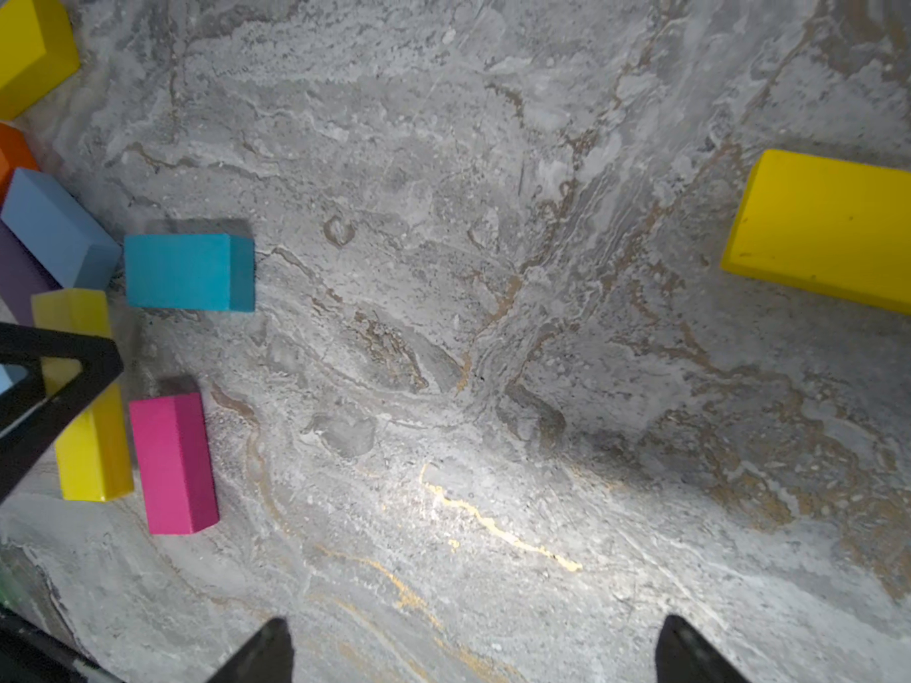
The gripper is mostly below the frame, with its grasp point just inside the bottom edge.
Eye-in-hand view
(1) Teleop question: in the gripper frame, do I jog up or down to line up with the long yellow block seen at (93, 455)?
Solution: Down
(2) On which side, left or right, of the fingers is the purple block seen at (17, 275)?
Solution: Left
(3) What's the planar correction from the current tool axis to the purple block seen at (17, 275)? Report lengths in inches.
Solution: Left 9.2 inches, up 1.4 inches
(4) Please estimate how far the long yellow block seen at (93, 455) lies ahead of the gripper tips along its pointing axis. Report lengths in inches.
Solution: 4.3 inches
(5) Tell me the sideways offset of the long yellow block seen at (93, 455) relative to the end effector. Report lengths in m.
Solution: Left 0.180 meters
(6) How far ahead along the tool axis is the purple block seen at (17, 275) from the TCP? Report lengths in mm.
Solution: 161 millimeters
